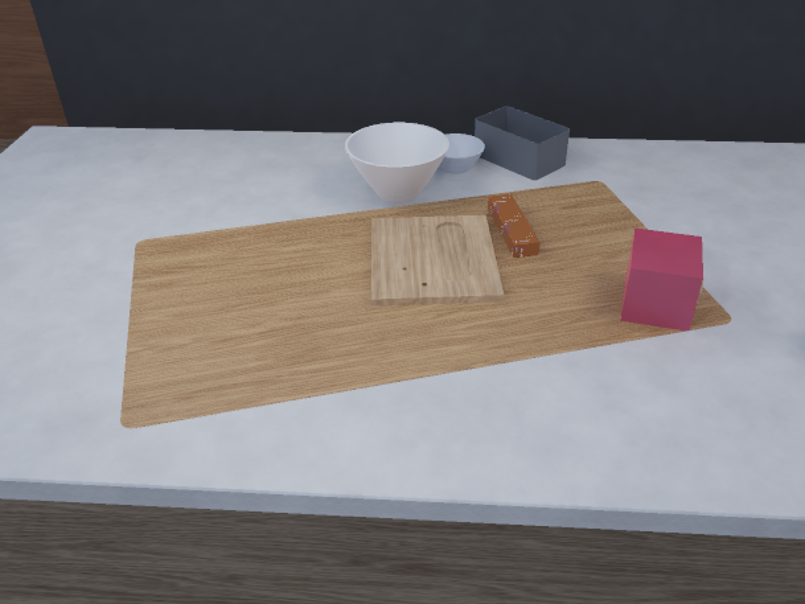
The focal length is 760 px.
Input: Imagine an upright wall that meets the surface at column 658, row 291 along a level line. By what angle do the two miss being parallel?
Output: Roughly 0 degrees
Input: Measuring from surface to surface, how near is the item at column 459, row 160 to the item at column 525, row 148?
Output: Roughly 7 mm
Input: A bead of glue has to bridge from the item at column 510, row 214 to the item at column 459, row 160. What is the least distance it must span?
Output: Roughly 96 mm
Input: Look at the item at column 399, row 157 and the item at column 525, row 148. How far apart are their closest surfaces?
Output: Roughly 101 mm
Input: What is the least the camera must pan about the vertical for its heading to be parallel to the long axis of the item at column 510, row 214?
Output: Roughly 9 degrees
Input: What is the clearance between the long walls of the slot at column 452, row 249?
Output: Roughly 36 mm
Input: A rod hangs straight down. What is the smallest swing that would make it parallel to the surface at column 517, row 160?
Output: Roughly 0 degrees
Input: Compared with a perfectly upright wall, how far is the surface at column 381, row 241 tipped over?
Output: Roughly 90 degrees
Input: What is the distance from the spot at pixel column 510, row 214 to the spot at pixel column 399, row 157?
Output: Roughly 210 mm
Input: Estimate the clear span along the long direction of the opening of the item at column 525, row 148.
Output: Roughly 125 mm
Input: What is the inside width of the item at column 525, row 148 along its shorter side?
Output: Roughly 74 mm
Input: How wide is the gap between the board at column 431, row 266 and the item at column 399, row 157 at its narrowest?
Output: Roughly 43 mm
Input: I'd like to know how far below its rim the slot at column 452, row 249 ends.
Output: Roughly 5 mm
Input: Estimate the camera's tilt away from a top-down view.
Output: Roughly 54 degrees
